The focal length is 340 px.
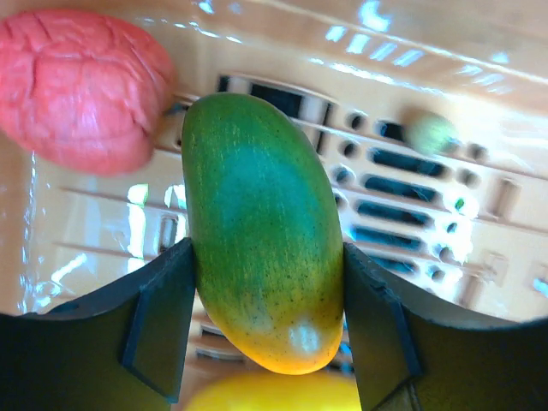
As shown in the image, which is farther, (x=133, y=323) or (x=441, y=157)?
(x=441, y=157)

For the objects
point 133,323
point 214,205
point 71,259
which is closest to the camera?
point 133,323

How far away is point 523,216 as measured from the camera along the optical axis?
21.3cm

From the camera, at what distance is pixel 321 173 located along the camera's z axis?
13.3 centimetres

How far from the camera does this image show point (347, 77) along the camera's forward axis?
7.55 inches

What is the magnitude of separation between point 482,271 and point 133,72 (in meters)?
0.24

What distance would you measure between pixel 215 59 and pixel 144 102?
0.06m

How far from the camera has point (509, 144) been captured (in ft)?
0.67

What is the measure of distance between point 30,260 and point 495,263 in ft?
0.97

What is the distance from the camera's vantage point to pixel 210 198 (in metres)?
0.12

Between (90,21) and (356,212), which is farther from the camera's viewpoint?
(356,212)

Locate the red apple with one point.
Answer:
(81, 86)

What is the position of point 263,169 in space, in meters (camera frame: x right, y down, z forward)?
(-0.004, -0.014, 0.119)

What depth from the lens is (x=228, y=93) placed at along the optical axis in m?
0.14

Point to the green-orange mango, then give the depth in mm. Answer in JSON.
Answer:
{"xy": [261, 232], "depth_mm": 115}

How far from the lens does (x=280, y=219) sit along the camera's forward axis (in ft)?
0.38

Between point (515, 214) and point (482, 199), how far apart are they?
25 millimetres

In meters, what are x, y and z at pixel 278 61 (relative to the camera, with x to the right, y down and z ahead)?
(0.002, -0.083, 0.187)

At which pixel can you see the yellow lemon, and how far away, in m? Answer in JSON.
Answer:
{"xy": [274, 396], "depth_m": 0.193}

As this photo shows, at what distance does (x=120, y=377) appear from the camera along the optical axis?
0.07m
